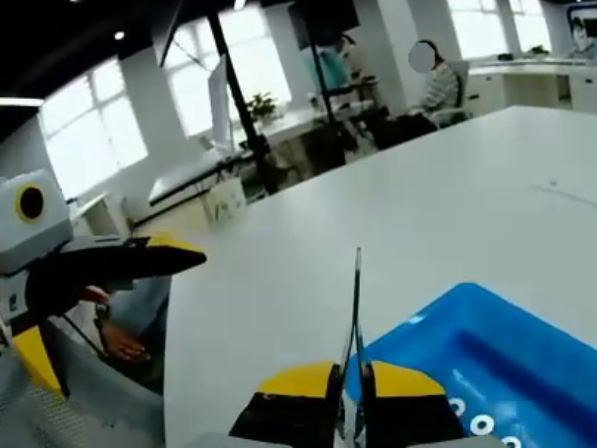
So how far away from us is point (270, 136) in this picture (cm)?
212.0
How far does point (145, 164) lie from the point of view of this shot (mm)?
3876
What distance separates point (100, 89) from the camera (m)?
3.380
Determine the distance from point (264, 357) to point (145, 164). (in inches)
167.9
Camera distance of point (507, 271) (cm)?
26.2
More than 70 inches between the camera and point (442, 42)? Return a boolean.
true
